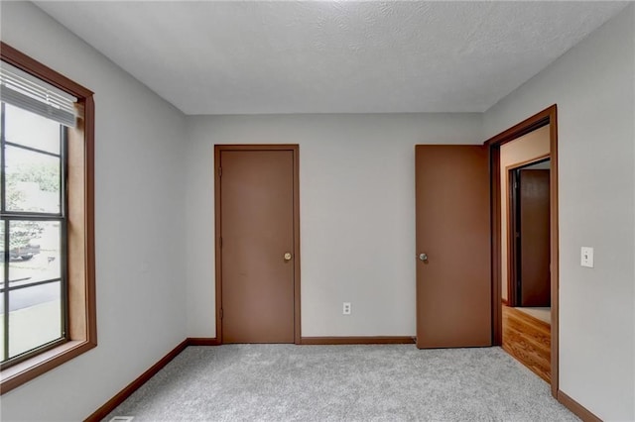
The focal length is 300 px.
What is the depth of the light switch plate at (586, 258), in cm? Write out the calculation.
Edges: (587, 246), (587, 267)
True span ≈ 13.1 cm
Apparent span = 267 - 246 = 21 px
Distance = focal length · true span / apparent span = 300 · 13.1 / 21 = 187.1 cm
